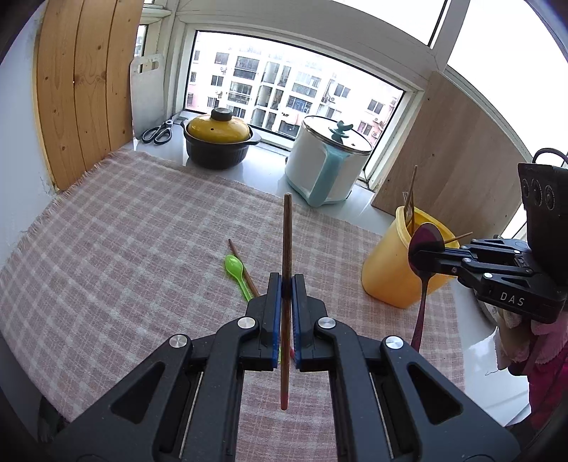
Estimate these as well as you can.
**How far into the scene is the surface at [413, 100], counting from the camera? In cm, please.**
Estimated at 43 cm.

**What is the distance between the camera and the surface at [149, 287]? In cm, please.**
25 cm or so.

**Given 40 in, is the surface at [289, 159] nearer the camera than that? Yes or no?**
yes

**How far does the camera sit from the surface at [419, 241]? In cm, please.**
Its depth is about 16 cm.

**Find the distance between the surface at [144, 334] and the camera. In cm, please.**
The surface at [144, 334] sits about 21 cm away.

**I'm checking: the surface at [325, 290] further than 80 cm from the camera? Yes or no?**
no

